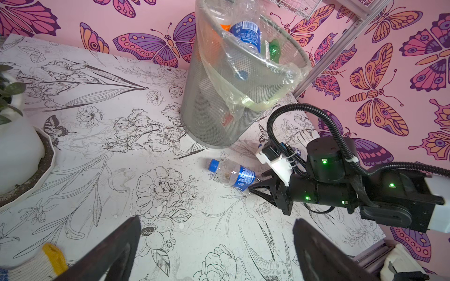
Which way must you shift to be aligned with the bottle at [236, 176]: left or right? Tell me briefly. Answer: Looks like right.
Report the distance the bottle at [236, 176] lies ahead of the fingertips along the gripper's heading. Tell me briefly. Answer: Still 262 millimetres.
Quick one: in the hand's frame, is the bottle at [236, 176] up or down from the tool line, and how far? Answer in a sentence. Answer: Shift 182 millimetres down.
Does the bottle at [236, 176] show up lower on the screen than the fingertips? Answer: No.
